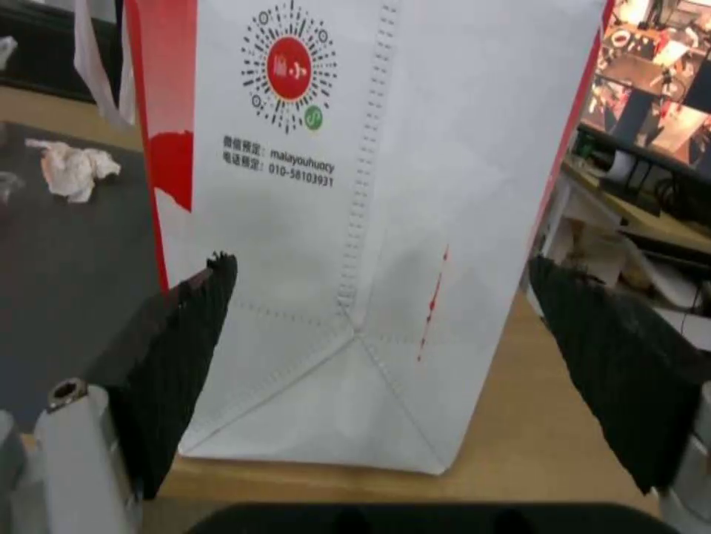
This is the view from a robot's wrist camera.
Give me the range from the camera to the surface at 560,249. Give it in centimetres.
147.9 centimetres
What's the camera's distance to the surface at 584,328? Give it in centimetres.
9.9 centimetres
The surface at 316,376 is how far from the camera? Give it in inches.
9.0 inches
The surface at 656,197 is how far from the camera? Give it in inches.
43.6 inches
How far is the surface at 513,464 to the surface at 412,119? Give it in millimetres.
247 millimetres
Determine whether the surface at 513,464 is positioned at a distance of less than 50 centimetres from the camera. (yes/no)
yes
